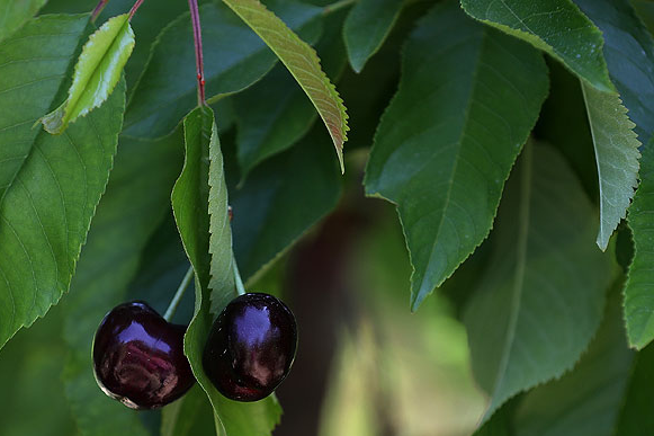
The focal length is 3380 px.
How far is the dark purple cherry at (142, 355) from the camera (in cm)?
87.2
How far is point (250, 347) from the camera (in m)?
0.856
